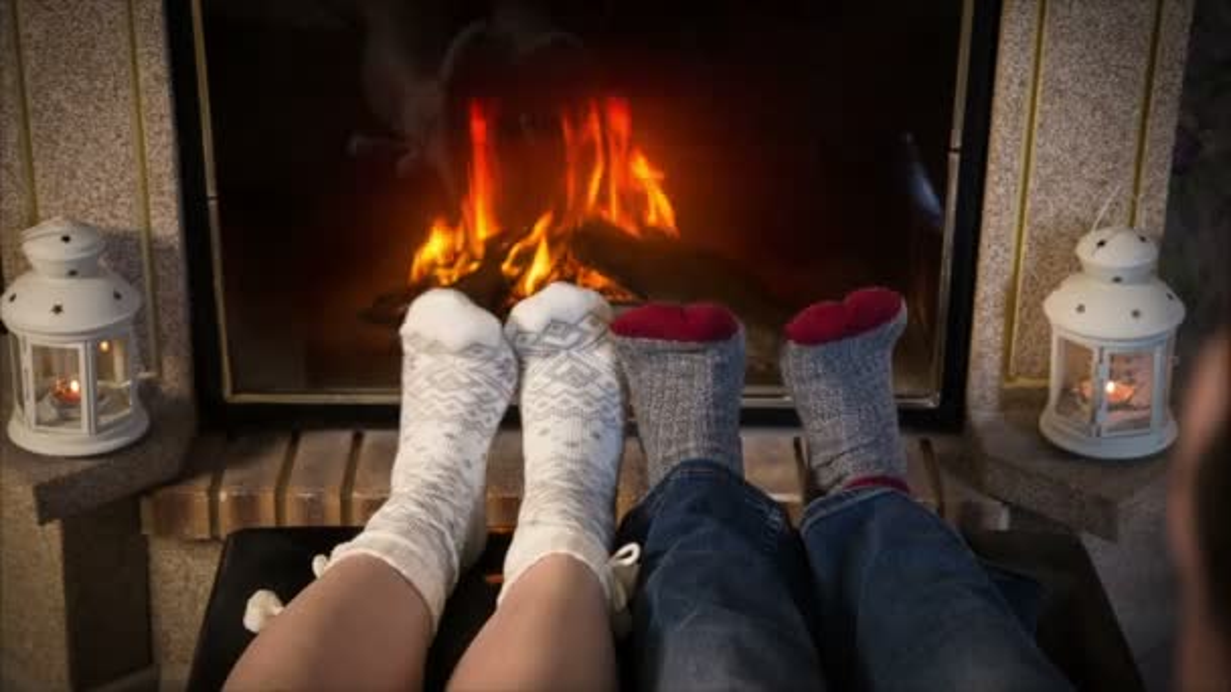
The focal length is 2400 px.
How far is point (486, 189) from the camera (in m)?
2.40
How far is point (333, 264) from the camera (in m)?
2.43
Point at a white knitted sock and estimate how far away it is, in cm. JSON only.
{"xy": [442, 444], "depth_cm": 214.4}
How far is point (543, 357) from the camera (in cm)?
222.0
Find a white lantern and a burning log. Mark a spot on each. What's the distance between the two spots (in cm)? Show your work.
White lantern: at (1112, 351), depth ~ 226.7 cm
Burning log: at (689, 282), depth ~ 243.4 cm
Difference across the image ~ 40.1 cm
Depth difference = 243.4 - 226.7 = 16.7 cm
Distance = sqrt(difference across the image**2 + depth difference**2) = sqrt(40.1**2 + 16.7**2) = 43.4 cm
